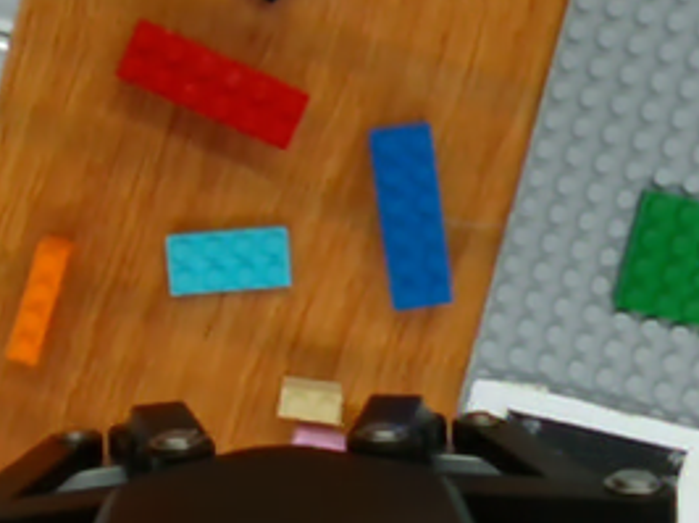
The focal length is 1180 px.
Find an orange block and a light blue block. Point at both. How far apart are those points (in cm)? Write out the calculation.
Orange block: at (40, 300), depth: about 30.9 cm
Light blue block: at (229, 258), depth: about 31.2 cm
Gap in the image plane: about 5.0 cm
Depth gap = 31.2 - 30.9 = 0.3 cm
Straight-line distance = sqrt(gap in the image plane^2 + depth gap^2) = sqrt(5.0^2 + 0.3^2) = 5.0 cm
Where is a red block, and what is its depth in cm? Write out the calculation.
Position in the image: (214, 85)
Edge pixels: (126, 46), (298, 124)
Apparent span = sqrt((298 - 126)^2 + (124 - 46)^2) = 189 px
Real span: about 4.8 cm
Distance = focal length * real span / apparent span = 1180 * 4.8 / 189 = 30.0 cm
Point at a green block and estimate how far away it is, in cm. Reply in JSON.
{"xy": [687, 258], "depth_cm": 31.2}
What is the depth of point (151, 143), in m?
0.312
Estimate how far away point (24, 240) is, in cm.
31.5
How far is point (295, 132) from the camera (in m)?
0.311
